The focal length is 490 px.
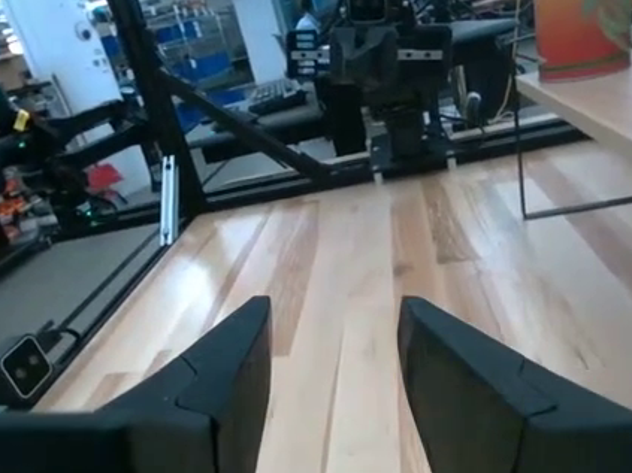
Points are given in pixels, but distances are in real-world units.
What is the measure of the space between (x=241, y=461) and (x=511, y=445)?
1.54 inches

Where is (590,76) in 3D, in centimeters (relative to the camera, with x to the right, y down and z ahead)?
(21.4, -12.5, 38.8)

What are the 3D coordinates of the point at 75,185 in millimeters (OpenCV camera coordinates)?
(-436, -92, 856)

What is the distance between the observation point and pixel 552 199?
1.813 ft

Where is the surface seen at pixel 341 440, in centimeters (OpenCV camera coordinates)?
(1.6, 13.0, 30.8)

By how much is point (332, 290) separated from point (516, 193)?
0.271 metres

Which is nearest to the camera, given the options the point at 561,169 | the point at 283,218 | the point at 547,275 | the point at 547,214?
the point at 547,275

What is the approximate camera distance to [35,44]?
3.805 m

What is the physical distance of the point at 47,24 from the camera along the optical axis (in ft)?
12.420

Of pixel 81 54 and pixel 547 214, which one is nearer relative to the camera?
pixel 547 214

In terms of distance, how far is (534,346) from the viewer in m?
0.346

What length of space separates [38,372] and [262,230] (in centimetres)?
33.8

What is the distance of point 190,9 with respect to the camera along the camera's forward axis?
4369 millimetres

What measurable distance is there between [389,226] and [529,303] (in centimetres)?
22.5

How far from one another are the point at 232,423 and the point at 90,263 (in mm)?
764

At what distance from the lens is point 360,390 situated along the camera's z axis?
0.345 m

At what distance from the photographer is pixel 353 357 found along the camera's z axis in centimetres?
38.0

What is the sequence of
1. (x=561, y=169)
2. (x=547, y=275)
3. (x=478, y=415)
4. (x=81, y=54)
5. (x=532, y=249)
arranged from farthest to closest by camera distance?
(x=81, y=54)
(x=561, y=169)
(x=532, y=249)
(x=547, y=275)
(x=478, y=415)

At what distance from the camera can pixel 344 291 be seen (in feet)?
1.553

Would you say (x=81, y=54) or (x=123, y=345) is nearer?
(x=123, y=345)

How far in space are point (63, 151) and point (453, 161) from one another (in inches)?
25.05

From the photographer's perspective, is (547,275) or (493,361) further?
(547,275)

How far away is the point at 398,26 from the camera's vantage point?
1.830ft
